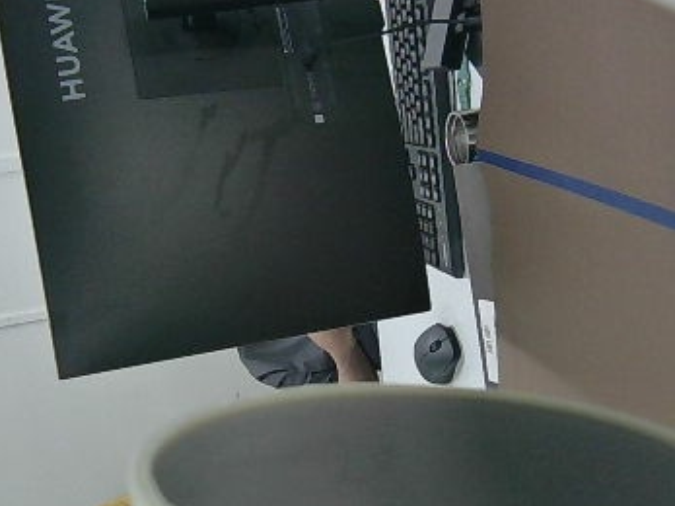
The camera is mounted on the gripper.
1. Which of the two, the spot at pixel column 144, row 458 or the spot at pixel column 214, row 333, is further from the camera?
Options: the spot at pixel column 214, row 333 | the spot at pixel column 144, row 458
the spot at pixel column 214, row 333
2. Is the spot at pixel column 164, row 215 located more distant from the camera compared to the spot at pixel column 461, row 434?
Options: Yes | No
Yes
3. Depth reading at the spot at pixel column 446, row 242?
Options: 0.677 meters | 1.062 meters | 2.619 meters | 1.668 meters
1.062 meters
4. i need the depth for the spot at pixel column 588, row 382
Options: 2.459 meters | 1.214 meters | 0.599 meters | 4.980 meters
0.599 meters
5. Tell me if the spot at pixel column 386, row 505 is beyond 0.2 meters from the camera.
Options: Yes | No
No
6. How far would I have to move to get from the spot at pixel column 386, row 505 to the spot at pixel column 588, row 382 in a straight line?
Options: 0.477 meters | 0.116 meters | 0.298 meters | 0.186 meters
0.477 meters
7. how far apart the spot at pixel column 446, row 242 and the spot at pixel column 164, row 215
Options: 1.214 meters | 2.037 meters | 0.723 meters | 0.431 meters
0.431 meters
